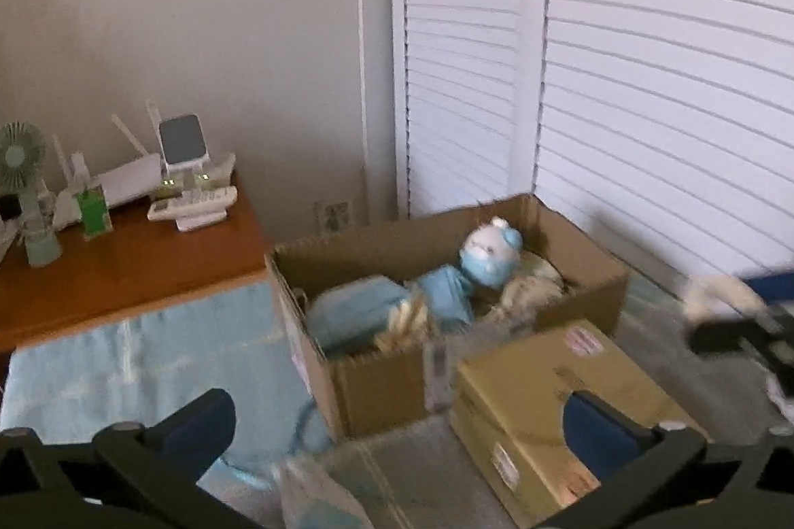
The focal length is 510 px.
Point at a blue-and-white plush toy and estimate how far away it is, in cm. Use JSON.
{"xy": [493, 245], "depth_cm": 38.3}
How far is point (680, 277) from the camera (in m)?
0.419
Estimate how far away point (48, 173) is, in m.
0.750
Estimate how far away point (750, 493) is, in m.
0.060
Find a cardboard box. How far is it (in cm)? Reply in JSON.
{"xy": [372, 393], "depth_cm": 27.8}
